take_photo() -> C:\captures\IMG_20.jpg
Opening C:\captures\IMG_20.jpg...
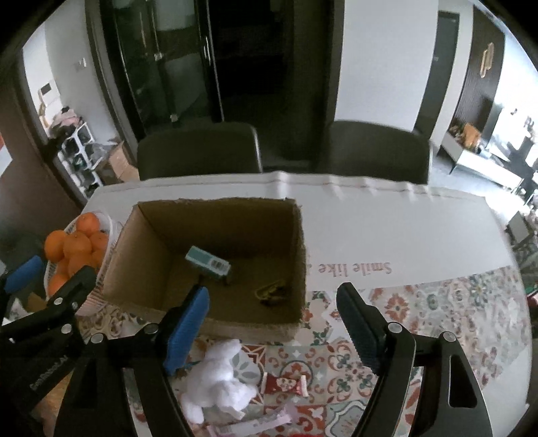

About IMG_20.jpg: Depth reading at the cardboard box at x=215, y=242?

~12.4 inches

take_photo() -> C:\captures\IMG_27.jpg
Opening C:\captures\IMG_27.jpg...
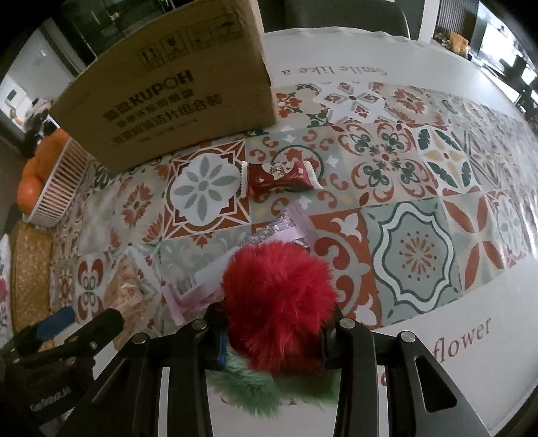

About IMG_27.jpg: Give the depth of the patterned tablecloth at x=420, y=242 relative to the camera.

~5.7 inches

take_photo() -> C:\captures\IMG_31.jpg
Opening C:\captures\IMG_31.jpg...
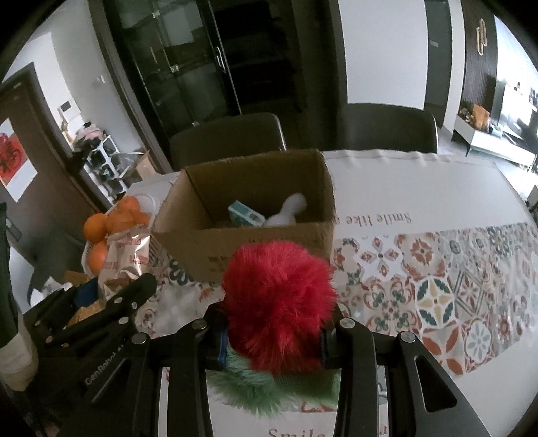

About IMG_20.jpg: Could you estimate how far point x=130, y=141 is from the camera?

~48.9 inches

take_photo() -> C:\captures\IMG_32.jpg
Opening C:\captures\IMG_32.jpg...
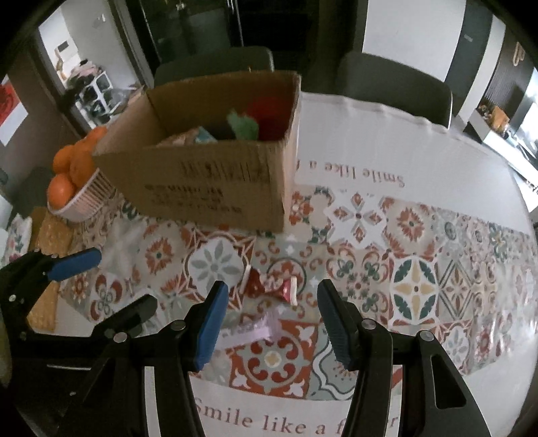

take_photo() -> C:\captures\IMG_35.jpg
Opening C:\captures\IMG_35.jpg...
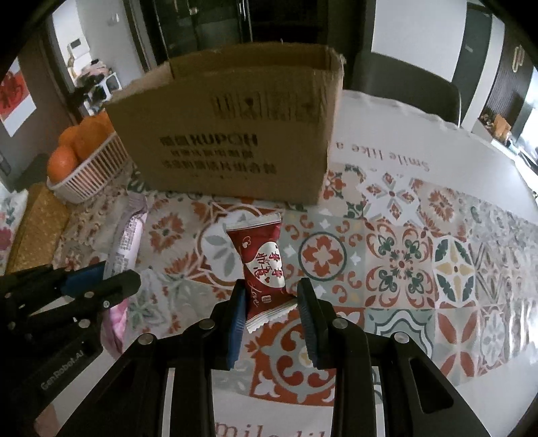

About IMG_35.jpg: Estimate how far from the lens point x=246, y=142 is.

~6.5 inches

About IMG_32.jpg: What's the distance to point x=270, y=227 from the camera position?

~9.9 inches

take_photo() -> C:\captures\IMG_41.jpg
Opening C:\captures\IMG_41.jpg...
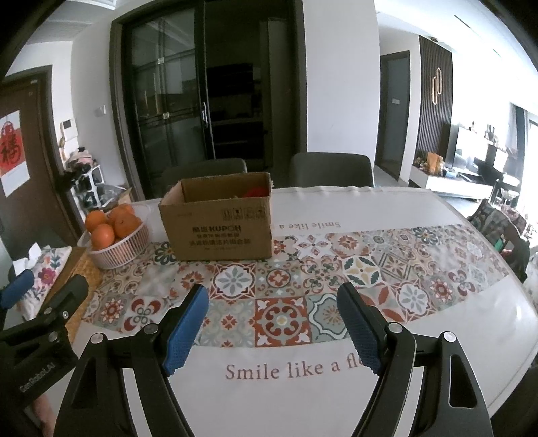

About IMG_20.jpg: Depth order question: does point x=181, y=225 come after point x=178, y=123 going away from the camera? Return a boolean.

False

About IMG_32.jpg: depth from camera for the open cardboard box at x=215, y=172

~6.5 inches

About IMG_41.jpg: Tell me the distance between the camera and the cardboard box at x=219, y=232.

~16.1 inches

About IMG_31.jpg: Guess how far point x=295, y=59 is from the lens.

~40.2 inches

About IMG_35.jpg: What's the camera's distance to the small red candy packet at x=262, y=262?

~4.4 inches

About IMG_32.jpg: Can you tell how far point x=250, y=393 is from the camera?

~7.5 inches

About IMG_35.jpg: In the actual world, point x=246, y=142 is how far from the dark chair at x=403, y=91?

~21.0 inches

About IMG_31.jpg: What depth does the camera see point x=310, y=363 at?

~2.8 inches

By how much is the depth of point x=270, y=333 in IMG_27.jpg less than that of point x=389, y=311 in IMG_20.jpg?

9.1 inches

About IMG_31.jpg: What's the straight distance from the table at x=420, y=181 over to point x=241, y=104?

~51.9 inches

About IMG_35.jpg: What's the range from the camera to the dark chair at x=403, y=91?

~14.9 inches

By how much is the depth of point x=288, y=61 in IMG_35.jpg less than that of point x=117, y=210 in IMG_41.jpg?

10.4 inches

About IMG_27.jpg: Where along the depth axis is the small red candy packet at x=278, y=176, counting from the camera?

~6.4 inches

